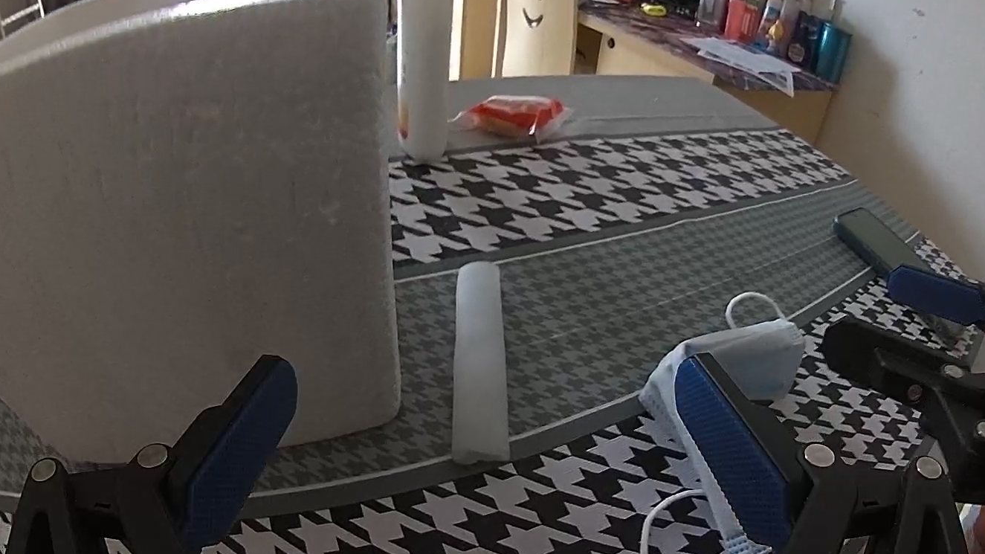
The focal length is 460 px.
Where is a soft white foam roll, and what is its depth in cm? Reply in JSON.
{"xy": [479, 361], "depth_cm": 19.3}
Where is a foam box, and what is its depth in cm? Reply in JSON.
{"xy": [147, 190], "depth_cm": 8.0}
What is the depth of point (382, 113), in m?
0.097
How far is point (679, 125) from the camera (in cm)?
45.4
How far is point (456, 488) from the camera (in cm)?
15.3
